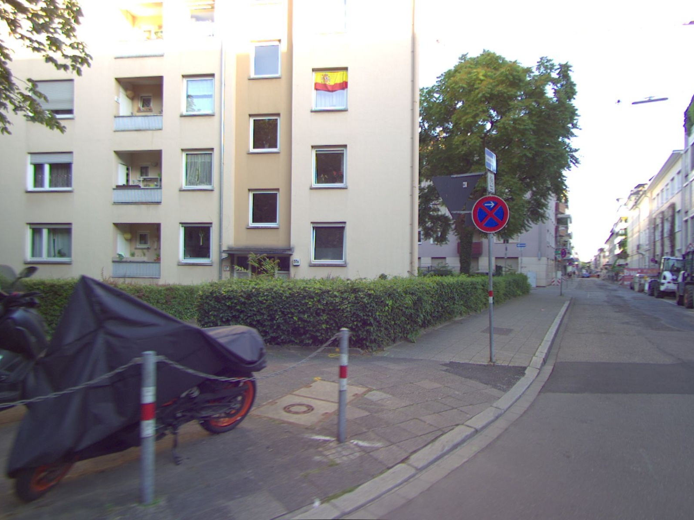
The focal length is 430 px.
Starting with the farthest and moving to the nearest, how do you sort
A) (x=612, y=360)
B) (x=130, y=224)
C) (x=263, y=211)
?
(x=263, y=211) → (x=130, y=224) → (x=612, y=360)

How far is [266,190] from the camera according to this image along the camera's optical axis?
16.6 meters

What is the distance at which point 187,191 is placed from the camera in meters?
16.4

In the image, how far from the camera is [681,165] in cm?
4230

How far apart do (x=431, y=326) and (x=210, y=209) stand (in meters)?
9.81

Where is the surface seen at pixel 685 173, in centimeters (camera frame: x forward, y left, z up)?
(4013, -3128, 776)

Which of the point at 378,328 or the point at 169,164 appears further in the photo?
the point at 169,164

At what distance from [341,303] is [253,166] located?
10584 millimetres

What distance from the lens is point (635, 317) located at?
13.8m

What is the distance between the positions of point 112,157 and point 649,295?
1167 inches

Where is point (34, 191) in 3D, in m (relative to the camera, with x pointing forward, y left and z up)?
(17.11, 12.67, 2.67)

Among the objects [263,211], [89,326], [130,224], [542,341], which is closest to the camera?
[89,326]

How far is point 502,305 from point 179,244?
42.3 ft

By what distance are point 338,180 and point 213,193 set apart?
15.9ft

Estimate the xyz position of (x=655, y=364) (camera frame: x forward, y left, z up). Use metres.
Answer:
(7.10, -5.07, -1.65)

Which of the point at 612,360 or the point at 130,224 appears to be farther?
the point at 130,224

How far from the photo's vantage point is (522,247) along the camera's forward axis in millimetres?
41698

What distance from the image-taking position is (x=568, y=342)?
9.43 metres

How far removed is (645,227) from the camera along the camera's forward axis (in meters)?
63.2

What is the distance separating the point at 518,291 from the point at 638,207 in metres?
59.9

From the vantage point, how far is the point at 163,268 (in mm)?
16485

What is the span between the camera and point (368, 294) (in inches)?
294

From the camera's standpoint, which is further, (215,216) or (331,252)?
(331,252)
